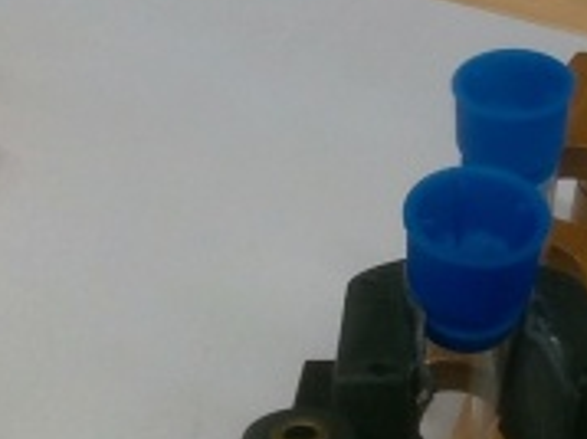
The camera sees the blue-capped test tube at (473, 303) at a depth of 0.072 m.
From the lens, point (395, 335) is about 0.079 m away.
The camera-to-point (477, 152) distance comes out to 0.082 m.
